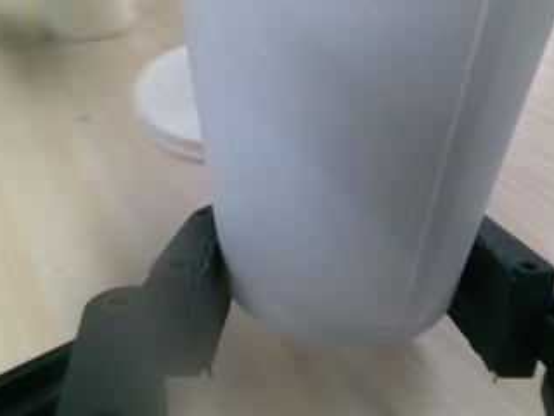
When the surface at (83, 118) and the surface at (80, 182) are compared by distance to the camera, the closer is the surface at (80, 182).
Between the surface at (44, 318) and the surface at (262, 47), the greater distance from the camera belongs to the surface at (44, 318).
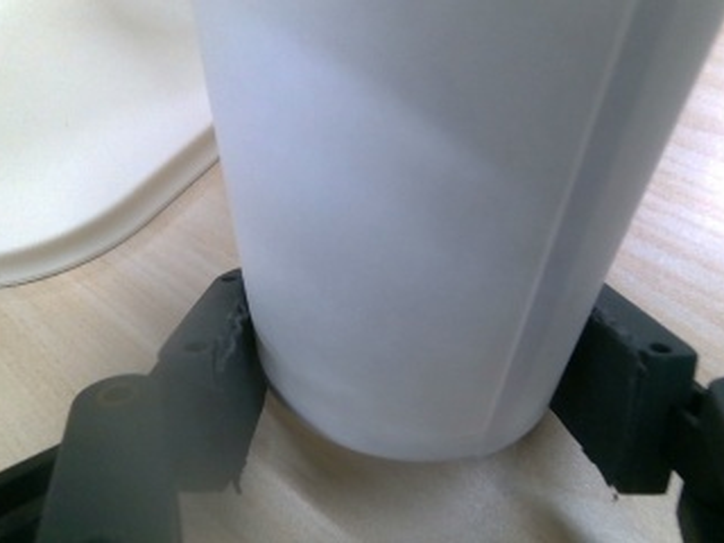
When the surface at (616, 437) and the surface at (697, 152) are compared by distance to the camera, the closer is the surface at (616, 437).
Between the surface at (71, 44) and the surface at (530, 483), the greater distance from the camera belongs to the surface at (71, 44).
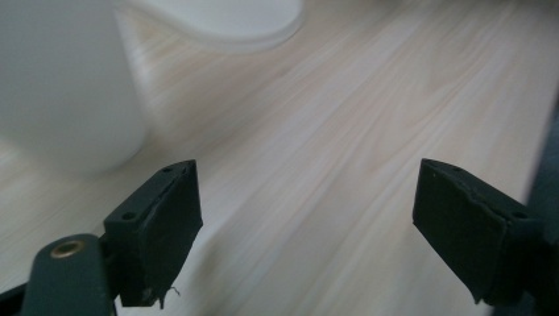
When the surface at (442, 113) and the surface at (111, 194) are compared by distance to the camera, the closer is the surface at (111, 194).
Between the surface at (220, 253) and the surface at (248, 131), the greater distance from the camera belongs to the surface at (248, 131).
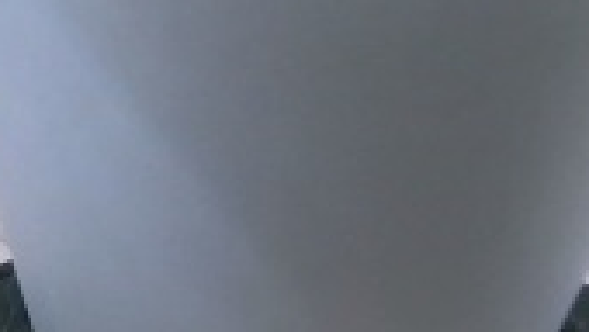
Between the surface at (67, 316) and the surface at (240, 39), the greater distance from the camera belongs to the surface at (67, 316).
